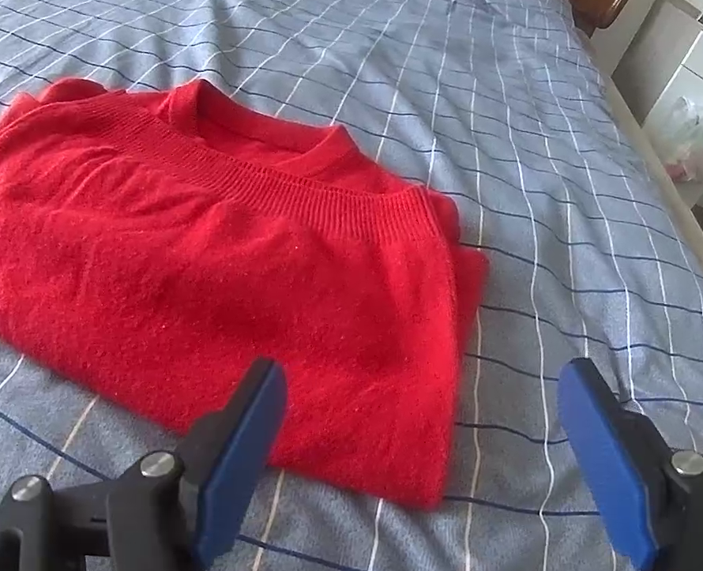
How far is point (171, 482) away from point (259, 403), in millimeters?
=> roughly 27 mm
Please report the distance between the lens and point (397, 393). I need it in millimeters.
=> roughly 253 mm
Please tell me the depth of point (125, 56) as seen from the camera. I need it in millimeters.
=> roughly 421 mm
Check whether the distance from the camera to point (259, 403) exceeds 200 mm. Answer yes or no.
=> no
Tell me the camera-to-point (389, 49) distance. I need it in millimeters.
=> roughly 613 mm
